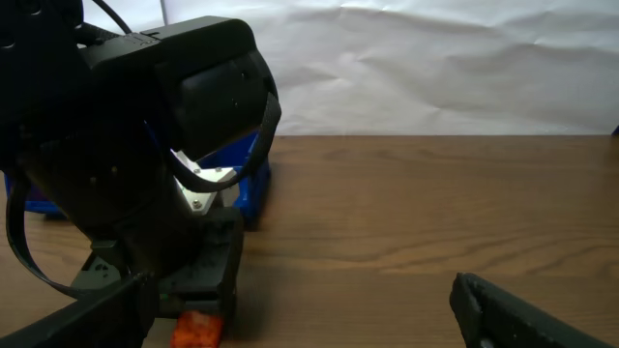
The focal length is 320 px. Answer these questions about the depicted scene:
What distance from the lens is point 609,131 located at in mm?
581

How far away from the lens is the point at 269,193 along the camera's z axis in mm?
446

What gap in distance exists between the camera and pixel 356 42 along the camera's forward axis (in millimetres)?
509

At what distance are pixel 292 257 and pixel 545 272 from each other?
0.255m

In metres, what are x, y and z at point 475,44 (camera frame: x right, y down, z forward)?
(0.269, -0.212, 0.505)

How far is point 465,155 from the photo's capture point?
0.529m

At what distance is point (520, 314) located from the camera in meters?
0.070

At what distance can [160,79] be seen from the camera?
0.143 metres

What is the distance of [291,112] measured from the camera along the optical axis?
581mm

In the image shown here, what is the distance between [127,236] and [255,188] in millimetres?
223

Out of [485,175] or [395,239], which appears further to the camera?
[485,175]

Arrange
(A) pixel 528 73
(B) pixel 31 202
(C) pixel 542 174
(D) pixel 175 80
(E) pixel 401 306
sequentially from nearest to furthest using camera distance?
1. (D) pixel 175 80
2. (E) pixel 401 306
3. (B) pixel 31 202
4. (C) pixel 542 174
5. (A) pixel 528 73

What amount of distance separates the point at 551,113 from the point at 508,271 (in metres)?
0.401

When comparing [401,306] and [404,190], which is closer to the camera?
[401,306]

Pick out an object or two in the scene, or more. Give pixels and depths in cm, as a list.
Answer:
- orange box (198, 331): 23.7 cm

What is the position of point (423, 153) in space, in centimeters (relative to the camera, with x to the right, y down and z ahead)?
(19.6, -4.1, 53.8)

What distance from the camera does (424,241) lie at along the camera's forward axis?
35.5cm

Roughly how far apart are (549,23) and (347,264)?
495 millimetres
